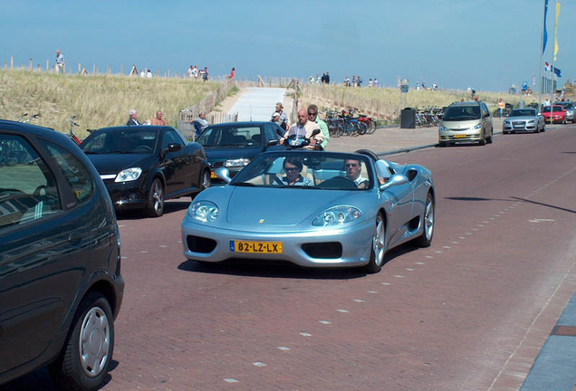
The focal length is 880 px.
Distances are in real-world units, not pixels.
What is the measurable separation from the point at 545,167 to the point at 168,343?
69.7 ft

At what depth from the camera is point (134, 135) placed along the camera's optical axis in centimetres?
1525

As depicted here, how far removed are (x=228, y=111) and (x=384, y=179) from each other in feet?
153

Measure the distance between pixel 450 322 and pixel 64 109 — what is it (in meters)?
46.1

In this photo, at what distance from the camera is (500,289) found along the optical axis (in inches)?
328

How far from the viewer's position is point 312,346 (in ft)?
20.0

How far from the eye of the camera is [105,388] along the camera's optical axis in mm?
4988

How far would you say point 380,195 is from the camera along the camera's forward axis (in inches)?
367

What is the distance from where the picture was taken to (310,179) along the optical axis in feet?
31.2

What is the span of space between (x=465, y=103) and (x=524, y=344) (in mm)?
35194

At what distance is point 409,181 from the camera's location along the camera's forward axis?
34.8 ft

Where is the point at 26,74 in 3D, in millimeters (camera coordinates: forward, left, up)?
(63312, 18825, 8711)

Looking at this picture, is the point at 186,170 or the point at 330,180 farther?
the point at 186,170

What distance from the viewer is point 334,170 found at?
959cm

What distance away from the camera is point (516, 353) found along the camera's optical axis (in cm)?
602

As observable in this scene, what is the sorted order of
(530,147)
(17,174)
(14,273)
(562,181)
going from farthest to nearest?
(530,147)
(562,181)
(17,174)
(14,273)

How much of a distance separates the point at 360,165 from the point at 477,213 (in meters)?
5.50

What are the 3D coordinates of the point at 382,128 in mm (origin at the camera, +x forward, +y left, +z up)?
(57312, -6173, 4401)

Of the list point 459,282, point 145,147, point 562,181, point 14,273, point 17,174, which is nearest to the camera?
point 14,273

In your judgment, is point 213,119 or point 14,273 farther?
point 213,119

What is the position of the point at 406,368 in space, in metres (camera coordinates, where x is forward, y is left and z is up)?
(5.57, -0.75, -1.10)

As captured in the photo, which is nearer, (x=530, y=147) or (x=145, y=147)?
(x=145, y=147)

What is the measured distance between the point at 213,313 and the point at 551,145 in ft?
113
